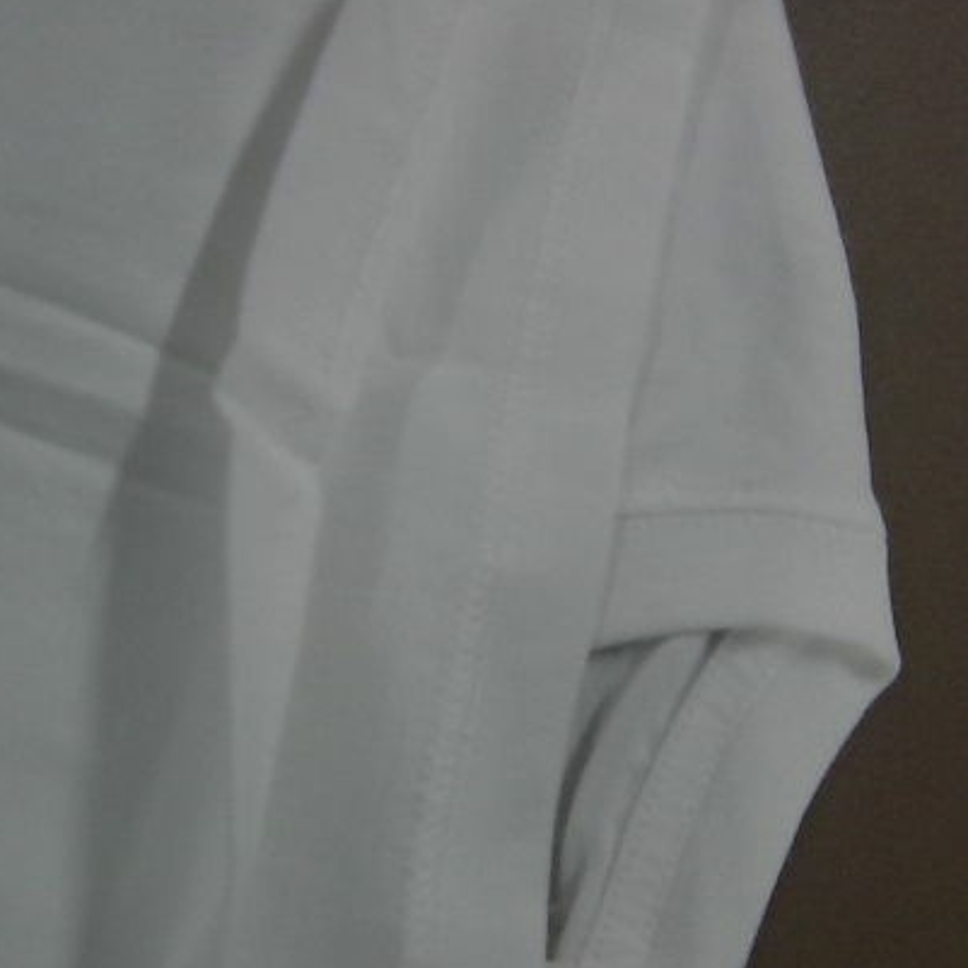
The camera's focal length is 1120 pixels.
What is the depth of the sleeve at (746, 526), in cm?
20.1
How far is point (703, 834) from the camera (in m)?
0.178
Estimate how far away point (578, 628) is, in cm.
18.1
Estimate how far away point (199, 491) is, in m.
0.175
